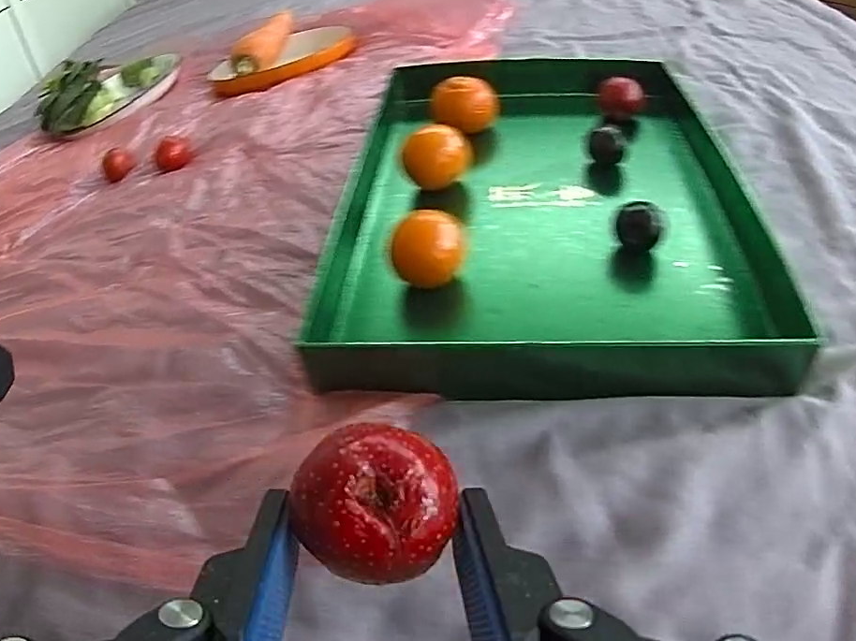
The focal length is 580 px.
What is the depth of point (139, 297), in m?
0.33
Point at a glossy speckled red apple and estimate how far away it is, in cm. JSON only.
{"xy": [375, 515], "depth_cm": 9.9}
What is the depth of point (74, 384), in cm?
29.4
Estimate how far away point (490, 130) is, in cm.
38.4
